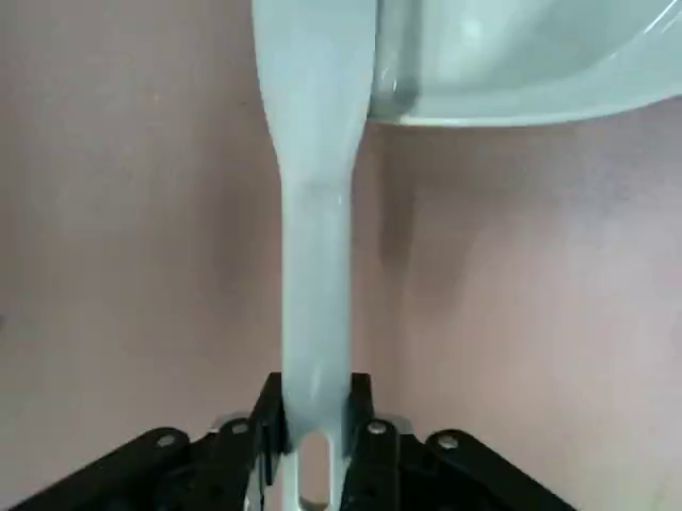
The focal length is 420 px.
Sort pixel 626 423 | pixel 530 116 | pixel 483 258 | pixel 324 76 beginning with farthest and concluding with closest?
pixel 626 423, pixel 483 258, pixel 530 116, pixel 324 76

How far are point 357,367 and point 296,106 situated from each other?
159 millimetres

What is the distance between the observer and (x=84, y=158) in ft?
0.642

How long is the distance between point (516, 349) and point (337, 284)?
153 mm

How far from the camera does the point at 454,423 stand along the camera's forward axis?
25.8 centimetres

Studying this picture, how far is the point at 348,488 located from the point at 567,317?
8.01 inches

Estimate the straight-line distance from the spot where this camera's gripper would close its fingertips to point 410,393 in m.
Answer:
0.110

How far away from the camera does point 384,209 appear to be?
211 millimetres

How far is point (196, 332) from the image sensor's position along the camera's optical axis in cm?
23.2

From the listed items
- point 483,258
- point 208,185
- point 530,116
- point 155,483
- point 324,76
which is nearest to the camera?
point 155,483

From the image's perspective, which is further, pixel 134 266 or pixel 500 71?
pixel 134 266

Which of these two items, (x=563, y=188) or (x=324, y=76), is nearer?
(x=324, y=76)

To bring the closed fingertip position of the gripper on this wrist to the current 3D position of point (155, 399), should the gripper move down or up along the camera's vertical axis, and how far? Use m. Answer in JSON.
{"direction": "down", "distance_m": 0.033}

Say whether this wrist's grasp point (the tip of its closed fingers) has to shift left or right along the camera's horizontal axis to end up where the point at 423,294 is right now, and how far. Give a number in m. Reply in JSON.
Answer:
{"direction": "right", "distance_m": 0.053}

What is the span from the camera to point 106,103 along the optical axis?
0.187m

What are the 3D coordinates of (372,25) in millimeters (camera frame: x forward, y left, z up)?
(129, -9, 74)

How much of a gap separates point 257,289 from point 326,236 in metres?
0.098

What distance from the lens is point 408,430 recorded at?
0.251 m

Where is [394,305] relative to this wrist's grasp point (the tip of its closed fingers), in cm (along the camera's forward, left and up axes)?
(7.3, -3.7, 2.6)

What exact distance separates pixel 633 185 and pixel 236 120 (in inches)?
7.93

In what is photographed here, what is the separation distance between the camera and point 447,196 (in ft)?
0.689

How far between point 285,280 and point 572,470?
25.6 centimetres

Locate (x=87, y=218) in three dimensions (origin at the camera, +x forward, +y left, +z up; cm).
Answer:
(20.7, 12.9, 2.2)

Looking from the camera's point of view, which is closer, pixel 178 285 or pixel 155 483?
pixel 155 483

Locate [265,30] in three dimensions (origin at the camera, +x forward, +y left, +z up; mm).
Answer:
(126, 24, 71)

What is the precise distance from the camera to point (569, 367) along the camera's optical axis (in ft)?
0.812

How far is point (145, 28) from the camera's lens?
0.176 meters
